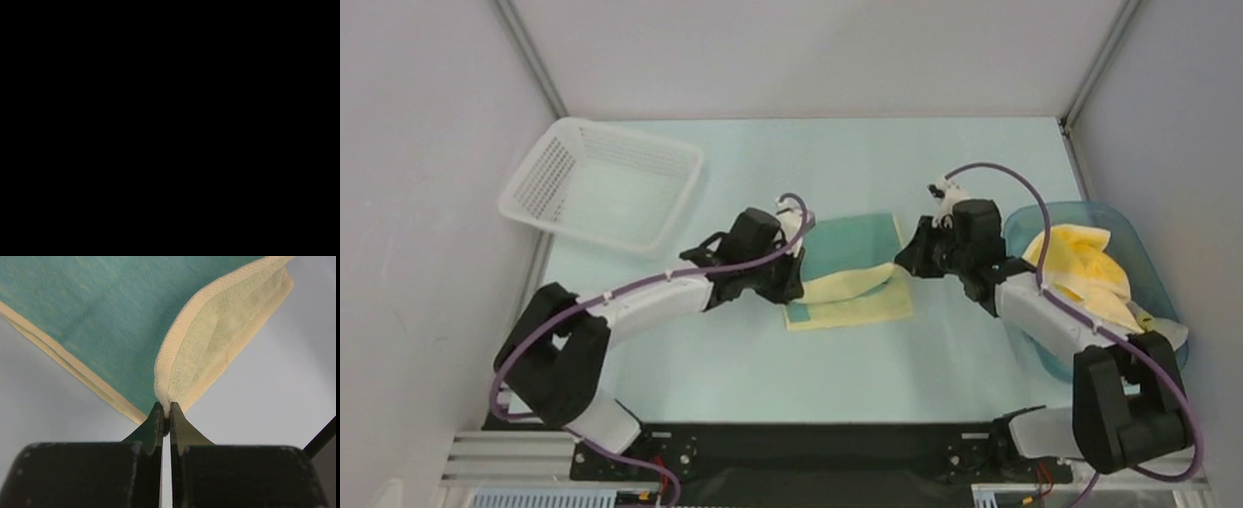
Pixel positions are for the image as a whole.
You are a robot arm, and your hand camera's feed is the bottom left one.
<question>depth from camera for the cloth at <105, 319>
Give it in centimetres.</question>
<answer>~19cm</answer>
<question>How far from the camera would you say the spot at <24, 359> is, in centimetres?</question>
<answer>~17cm</answer>
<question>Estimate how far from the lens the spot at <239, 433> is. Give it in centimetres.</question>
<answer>~25cm</answer>
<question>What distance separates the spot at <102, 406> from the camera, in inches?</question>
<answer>~8in</answer>
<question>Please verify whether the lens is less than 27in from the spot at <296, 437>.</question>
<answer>yes</answer>
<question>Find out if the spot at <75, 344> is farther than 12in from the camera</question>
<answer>no</answer>
